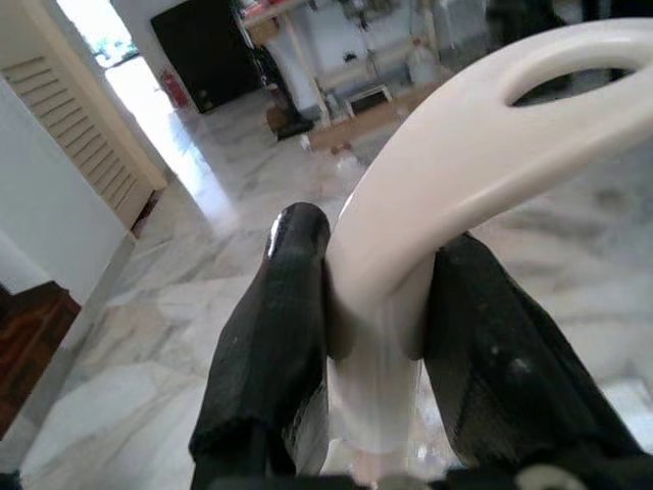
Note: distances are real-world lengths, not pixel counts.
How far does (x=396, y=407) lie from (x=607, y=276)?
106.2 cm

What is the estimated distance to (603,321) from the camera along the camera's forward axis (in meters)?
0.883

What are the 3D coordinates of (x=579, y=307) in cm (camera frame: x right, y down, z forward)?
(56.5, 15.2, 91.9)

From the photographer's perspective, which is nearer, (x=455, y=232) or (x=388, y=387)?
(x=455, y=232)

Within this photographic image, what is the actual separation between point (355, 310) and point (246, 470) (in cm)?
2.9

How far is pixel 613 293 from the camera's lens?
2.997ft

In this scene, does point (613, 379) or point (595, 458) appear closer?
point (595, 458)

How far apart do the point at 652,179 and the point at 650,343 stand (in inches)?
21.19

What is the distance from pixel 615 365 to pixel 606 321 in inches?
4.00

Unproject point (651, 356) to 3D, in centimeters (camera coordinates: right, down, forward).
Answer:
(63.9, 23.0, 81.0)

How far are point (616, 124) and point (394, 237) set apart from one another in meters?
0.041

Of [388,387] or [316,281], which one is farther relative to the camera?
[388,387]

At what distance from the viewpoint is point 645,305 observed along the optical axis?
875mm

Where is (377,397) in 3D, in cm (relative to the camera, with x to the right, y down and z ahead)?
(1.1, 3.4, 8.8)

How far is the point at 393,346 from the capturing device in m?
0.076

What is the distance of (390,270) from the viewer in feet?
0.204

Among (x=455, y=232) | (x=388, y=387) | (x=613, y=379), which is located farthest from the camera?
(x=613, y=379)

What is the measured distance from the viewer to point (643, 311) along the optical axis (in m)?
0.867

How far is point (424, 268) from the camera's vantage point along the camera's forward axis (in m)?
0.068

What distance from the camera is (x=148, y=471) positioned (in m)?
1.010

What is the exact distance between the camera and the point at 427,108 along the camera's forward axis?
68 millimetres

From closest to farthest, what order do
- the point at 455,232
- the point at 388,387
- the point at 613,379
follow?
1. the point at 455,232
2. the point at 388,387
3. the point at 613,379

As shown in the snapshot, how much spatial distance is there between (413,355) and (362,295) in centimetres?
2.5
